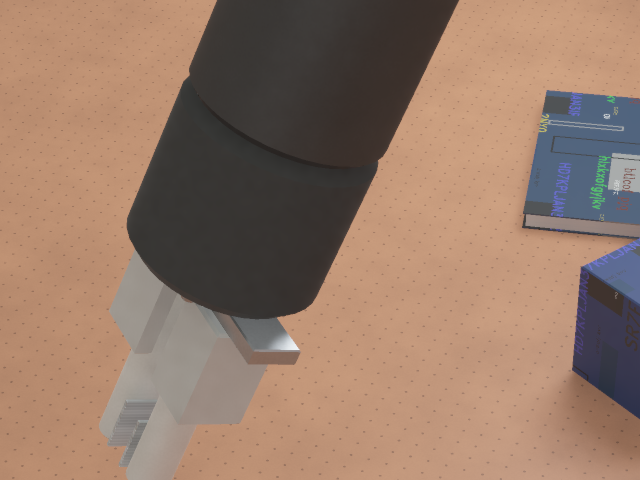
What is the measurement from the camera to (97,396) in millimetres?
1045

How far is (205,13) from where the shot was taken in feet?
4.634

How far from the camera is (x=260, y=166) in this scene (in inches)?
21.92

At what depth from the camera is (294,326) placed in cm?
109.5

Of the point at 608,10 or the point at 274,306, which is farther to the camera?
the point at 608,10

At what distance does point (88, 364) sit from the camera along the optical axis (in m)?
1.068

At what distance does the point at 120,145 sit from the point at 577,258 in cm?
32.1

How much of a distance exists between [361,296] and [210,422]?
1.680 feet

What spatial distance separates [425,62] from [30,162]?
2.363ft

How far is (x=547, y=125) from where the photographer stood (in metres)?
1.253

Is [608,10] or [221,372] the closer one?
[221,372]

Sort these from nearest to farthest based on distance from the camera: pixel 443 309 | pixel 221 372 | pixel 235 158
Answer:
pixel 235 158
pixel 221 372
pixel 443 309

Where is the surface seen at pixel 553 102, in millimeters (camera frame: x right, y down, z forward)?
(159, -93, 1278)

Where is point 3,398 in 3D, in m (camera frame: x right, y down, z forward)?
(-0.176, 0.088, 1.044)

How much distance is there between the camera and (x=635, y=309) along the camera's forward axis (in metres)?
0.991

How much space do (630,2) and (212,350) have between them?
0.898 m

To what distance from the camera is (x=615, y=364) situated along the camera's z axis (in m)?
1.023

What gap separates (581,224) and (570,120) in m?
0.115

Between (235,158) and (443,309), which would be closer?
(235,158)

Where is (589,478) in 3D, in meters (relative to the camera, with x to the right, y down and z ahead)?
(0.141, 0.125, 0.986)

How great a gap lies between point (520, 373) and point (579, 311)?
53 mm

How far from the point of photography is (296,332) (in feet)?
3.578

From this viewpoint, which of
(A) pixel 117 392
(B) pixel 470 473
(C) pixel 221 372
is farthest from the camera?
(B) pixel 470 473
